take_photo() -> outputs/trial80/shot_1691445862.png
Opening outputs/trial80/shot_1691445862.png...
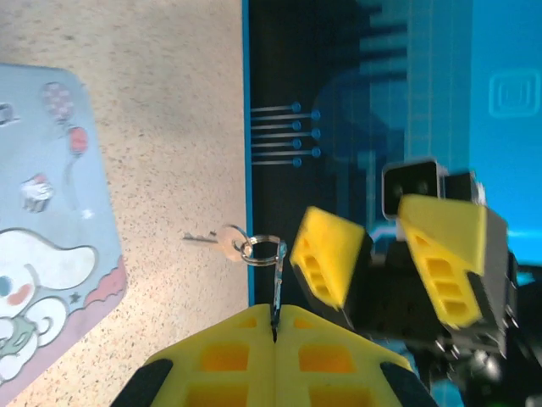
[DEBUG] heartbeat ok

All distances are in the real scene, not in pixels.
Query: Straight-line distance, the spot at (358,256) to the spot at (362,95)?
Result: 19.6 inches
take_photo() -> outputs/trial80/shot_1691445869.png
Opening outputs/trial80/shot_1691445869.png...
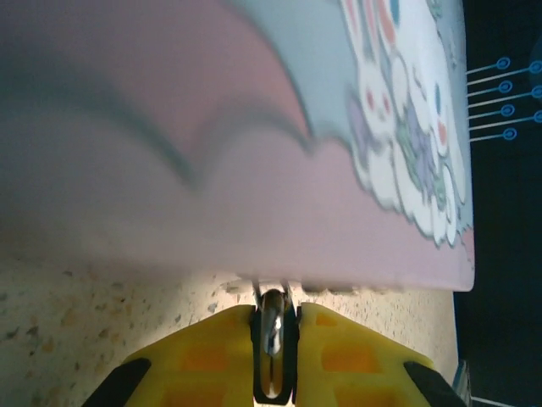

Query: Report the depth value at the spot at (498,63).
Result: 20.2 inches
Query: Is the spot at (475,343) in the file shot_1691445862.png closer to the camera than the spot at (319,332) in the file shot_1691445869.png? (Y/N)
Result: N
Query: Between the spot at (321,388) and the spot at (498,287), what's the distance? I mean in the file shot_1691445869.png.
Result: 23.5 inches
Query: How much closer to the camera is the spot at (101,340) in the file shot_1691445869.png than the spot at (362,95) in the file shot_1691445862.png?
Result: 21.8 inches
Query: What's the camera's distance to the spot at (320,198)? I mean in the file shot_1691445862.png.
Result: 26.4 inches
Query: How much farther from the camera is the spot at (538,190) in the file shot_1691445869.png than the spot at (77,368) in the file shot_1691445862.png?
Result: 9.4 inches
